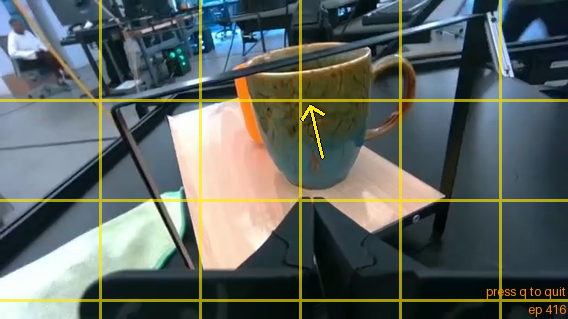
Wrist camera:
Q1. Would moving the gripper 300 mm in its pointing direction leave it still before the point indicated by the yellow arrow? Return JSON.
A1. {"result": false}

